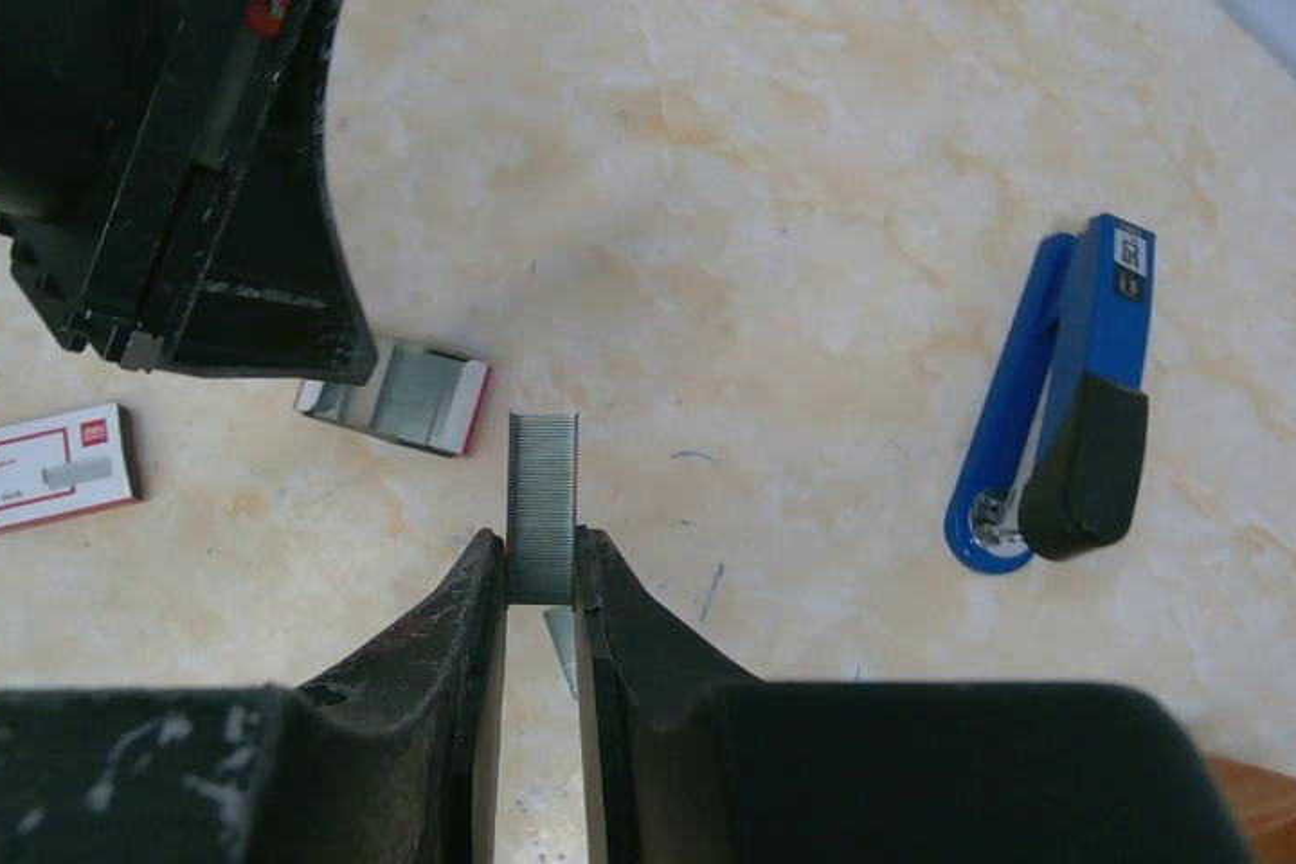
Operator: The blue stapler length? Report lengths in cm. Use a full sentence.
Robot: Tip to tip, the blue stapler measures about 14 cm.
